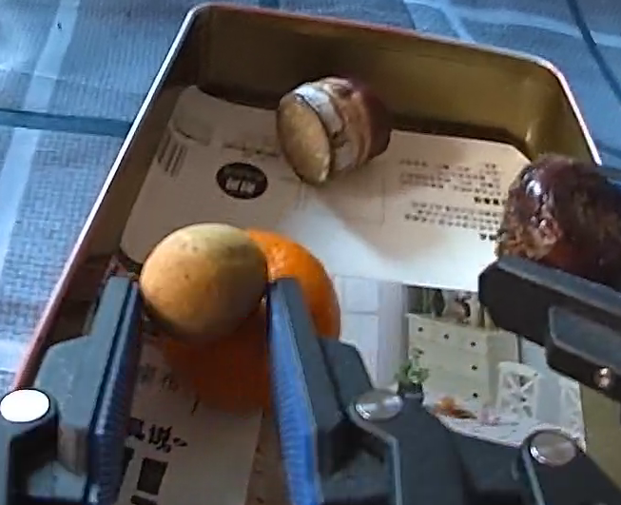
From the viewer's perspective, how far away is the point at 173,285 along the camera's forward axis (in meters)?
0.111

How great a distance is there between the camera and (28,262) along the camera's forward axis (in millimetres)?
170

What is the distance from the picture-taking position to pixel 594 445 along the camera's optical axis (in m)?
0.155

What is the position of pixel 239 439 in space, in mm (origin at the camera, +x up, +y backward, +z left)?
(-50, -148, 17)

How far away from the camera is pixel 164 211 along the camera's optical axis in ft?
0.614

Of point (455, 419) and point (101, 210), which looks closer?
point (101, 210)

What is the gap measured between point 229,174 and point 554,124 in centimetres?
12.8

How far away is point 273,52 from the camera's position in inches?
8.57

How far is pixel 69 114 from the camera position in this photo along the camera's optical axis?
0.213m

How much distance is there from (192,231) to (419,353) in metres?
0.089

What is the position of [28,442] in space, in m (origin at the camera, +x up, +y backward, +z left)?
(-0.028, -0.072, 0.038)

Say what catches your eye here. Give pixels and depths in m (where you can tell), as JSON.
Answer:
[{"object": "tin tray", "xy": [370, 45], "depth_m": 0.214}, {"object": "yellow-brown fruit", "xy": [201, 279], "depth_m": 0.112}, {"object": "orange", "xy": [316, 289]}]

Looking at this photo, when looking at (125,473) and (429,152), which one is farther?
(429,152)

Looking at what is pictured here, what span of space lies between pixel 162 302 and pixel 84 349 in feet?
0.071

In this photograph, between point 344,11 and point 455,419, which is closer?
point 455,419

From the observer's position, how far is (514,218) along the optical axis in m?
0.126

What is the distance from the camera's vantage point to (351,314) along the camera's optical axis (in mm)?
180

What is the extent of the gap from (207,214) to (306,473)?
12.9cm
